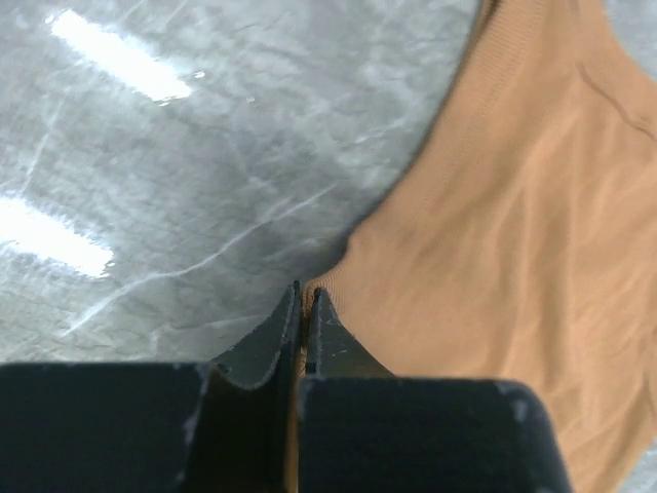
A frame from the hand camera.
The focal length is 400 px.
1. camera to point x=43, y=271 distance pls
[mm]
156 millimetres
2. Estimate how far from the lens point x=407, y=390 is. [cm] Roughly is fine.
3 centimetres
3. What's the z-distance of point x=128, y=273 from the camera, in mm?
166 millimetres
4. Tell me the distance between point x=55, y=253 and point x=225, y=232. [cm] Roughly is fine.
7 centimetres
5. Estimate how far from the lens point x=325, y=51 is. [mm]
168 millimetres
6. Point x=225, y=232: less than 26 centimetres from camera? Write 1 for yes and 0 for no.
1
